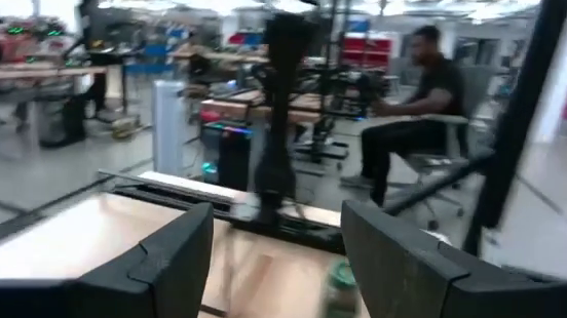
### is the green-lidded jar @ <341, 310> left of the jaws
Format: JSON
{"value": false}

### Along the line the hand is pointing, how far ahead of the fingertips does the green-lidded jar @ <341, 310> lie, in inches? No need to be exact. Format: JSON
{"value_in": 9}

